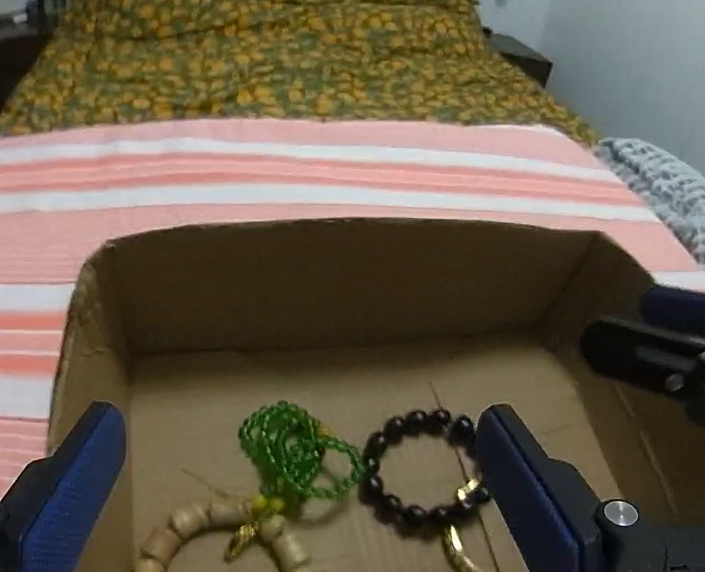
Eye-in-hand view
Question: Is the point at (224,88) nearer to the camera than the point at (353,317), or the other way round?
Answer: point at (353,317)

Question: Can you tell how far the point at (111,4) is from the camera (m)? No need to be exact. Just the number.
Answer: 1.41

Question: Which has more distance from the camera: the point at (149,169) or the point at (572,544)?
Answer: point at (149,169)

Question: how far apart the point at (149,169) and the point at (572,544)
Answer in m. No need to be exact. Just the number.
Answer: 0.42

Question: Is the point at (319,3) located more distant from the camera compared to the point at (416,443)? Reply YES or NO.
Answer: YES.

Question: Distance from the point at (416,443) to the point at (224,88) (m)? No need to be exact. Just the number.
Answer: 1.21

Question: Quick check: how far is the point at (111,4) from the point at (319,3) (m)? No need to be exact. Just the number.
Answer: 0.80

